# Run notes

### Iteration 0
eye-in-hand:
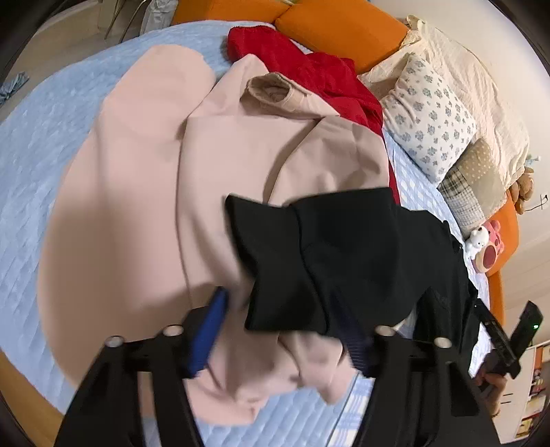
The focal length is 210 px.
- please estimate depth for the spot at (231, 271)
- 118 millimetres, roughly.
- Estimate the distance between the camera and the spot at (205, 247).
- Roughly 120 millimetres.
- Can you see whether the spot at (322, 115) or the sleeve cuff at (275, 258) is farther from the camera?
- The spot at (322, 115) lies farther out.

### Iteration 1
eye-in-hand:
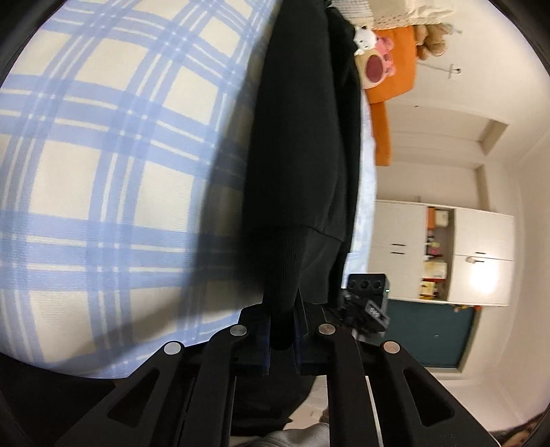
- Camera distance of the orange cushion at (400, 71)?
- Somewhere near 804 millimetres.

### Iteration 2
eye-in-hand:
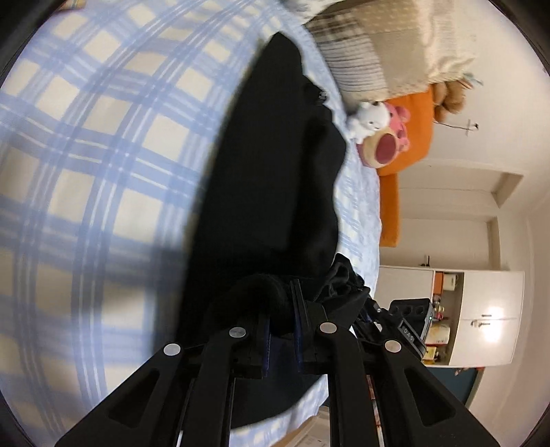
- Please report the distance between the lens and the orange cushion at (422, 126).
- 792 millimetres or so.
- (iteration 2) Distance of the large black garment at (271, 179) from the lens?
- Roughly 231 millimetres.
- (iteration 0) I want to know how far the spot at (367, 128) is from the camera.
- I'd estimate 173 millimetres.
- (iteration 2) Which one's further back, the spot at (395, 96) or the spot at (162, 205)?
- My answer is the spot at (395, 96).
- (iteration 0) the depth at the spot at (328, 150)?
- 179 millimetres.
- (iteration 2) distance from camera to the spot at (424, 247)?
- 2205 millimetres or so.
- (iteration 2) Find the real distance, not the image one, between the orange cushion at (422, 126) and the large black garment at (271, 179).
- Around 1060 millimetres, point to point.
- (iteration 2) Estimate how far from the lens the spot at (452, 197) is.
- Looks like 1764 millimetres.
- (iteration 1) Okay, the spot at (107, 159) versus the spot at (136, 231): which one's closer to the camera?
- The spot at (107, 159) is closer to the camera.
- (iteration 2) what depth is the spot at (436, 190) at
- It's about 1796 millimetres away.
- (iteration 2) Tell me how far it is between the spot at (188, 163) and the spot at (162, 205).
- It's about 43 millimetres.
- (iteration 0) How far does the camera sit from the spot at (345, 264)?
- The camera is 151 millimetres from the spot at (345, 264).
